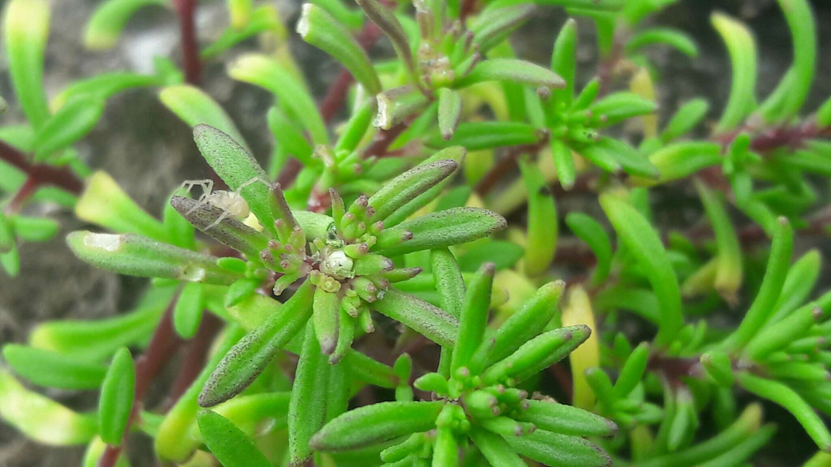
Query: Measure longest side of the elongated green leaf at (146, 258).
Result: 1.8 centimetres.
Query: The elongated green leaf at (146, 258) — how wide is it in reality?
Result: 0.4 centimetres.
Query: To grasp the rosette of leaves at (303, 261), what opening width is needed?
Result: 4.3 centimetres.
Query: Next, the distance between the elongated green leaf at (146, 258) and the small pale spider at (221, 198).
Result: 1.2 centimetres.
